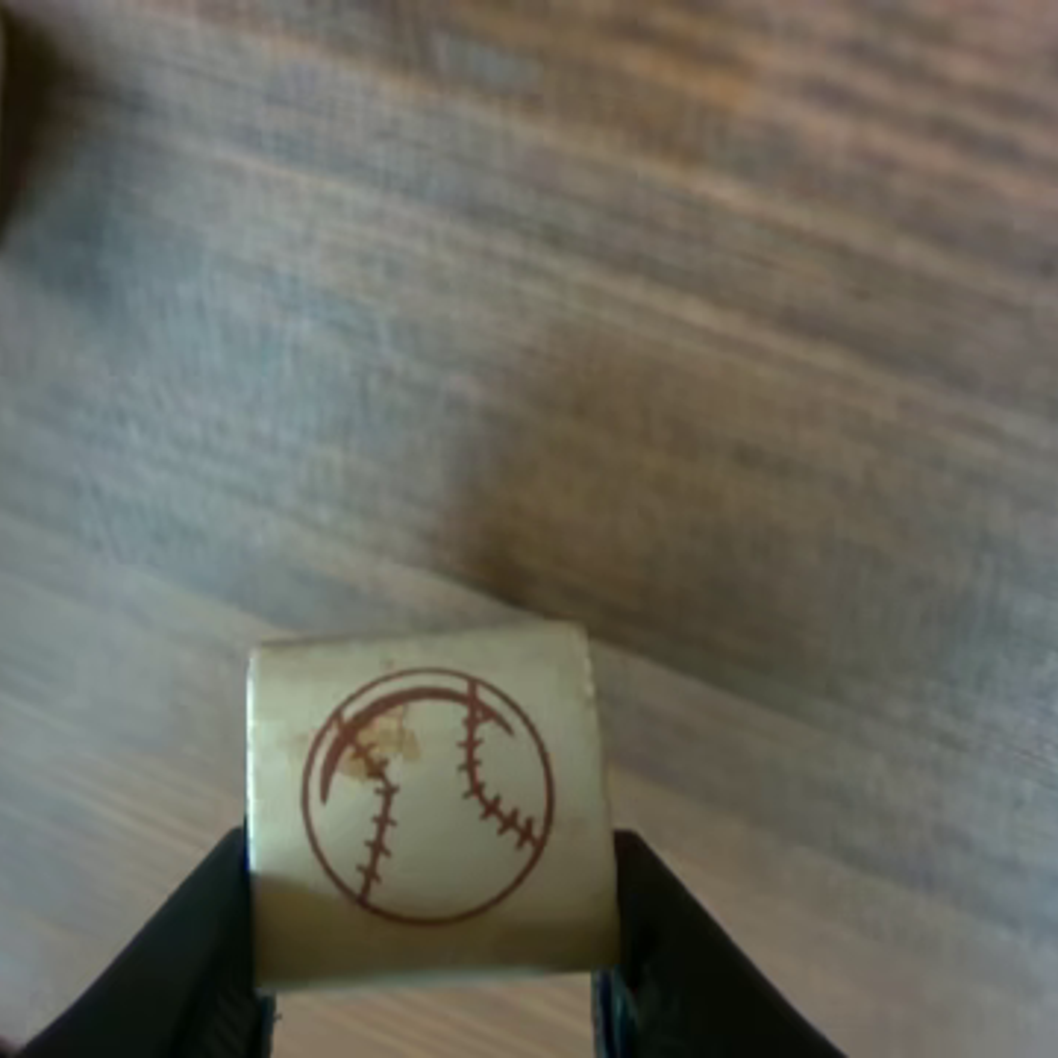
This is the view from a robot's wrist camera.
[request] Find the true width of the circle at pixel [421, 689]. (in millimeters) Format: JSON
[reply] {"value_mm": 22}
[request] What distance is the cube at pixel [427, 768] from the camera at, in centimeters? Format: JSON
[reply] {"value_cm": 8.3}
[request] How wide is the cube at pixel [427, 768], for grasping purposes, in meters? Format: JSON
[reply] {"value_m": 0.031}
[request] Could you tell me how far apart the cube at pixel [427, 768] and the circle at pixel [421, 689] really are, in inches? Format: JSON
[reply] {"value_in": 0.3}
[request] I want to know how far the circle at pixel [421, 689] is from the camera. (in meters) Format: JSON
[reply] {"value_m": 0.085}
